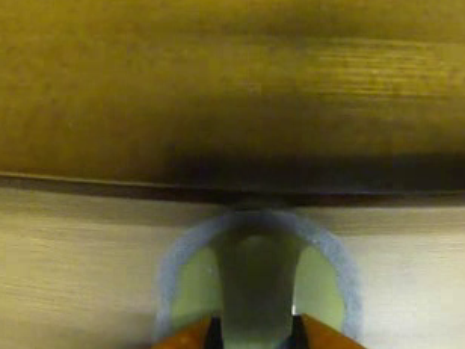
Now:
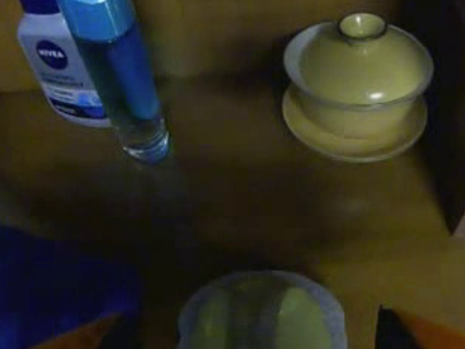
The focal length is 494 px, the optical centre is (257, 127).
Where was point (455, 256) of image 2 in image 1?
out of view
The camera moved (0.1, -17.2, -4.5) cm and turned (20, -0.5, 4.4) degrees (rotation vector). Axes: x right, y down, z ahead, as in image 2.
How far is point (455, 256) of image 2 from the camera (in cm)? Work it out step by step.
Same point in image 1: out of view, so can't triangulate
Estimated depth ~ 23.3 cm
